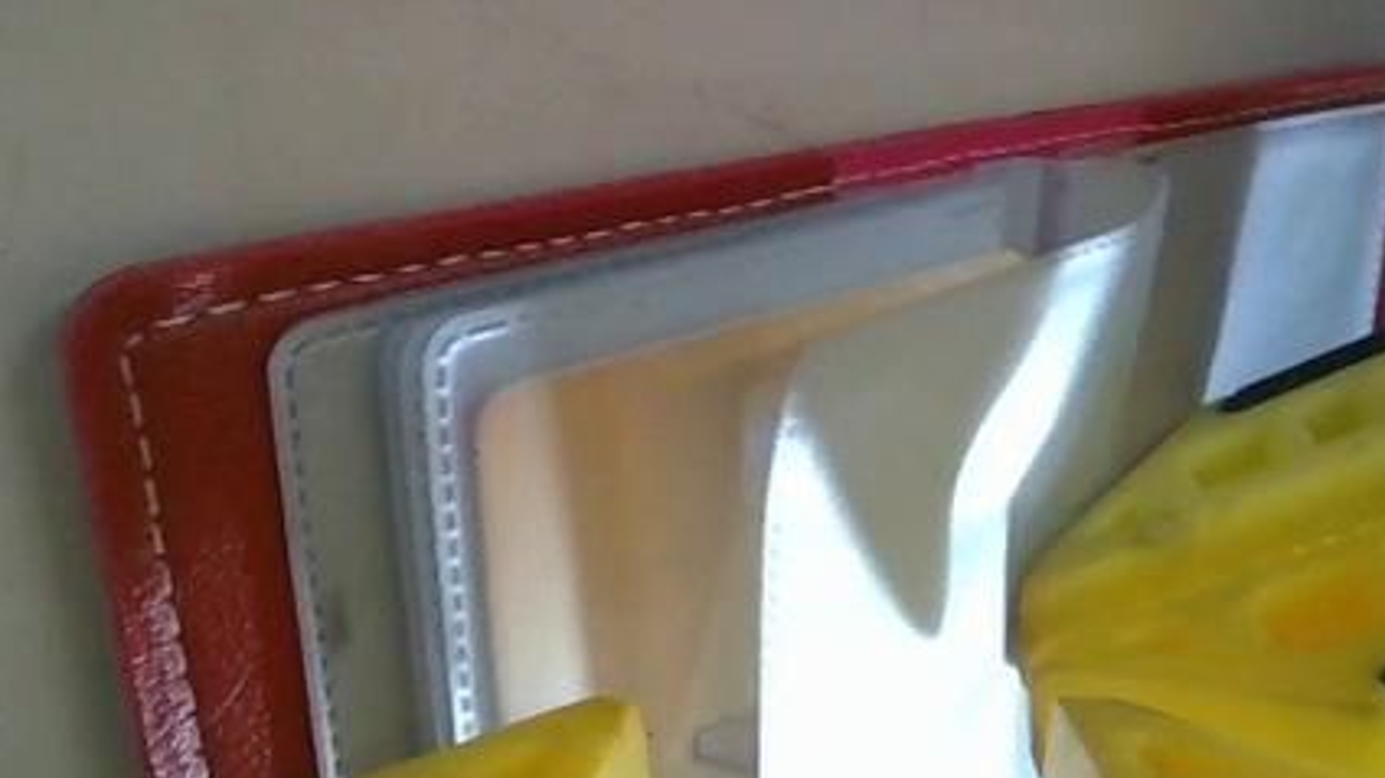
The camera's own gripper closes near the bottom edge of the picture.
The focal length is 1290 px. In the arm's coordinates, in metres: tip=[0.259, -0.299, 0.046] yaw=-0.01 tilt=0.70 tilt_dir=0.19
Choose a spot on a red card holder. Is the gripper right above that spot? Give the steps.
Red card holder: pixel (164, 344)
Going straight down, the gripper lands at: (701, 650)
Gap right in the picture ≈ -0.035 m
Gap up in the picture ≈ 0.036 m
Picture right, in the arm's axes = (cos(yaw), sin(yaw)) = (cos(-0.01), sin(-0.01)) = (1.000, -0.010)
Picture up, in the arm's axes = (-sin(yaw), cos(yaw)) = (0.010, 1.000)
Move = gap right × picture right + gap up × picture up = -0.035 × (1.000, -0.010) + 0.036 × (0.010, 1.000) = (-0.035, 0.036) m
Target = tip + move = (0.259, -0.299) + (-0.035, 0.036) = (0.224, -0.263) m
Distance to move = √((-0.035)² + 0.036²) = 0.050 m
Lined up (within 0.02 m)? 0.050 ≥ 0.02, so no
